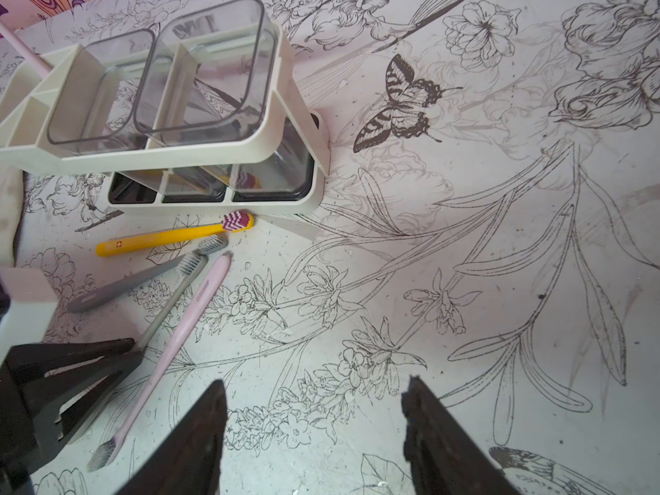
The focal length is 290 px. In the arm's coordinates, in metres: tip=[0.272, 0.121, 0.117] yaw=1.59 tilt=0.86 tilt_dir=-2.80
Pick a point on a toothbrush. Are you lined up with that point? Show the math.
Toothbrush: at (105, 454)
Going straight down, the gripper lands at: (372, 369)
Offset right in the image ≈ -0.220 m
Offset up in the image ≈ -0.068 m
Image right, in the arm's axes = (cos(yaw), sin(yaw)) = (cos(1.59), sin(1.59)) = (-0.019, 1.000)
Image up, in the arm's axes = (-sin(yaw), cos(yaw)) = (-1.000, -0.019)
Move = offset right · image right + offset up · image up = -0.220 · (-0.019, 1.000) + (-0.068) · (-1.000, -0.019) = (0.072, -0.219) m
Goal = tip + move = (0.272, 0.121) + (0.072, -0.219) = (0.344, -0.098) m
Length of the move = √(0.072² + (-0.219)²) = 0.231 m
Lined up (within 0.02 m)? 0.231 ≥ 0.02, so no
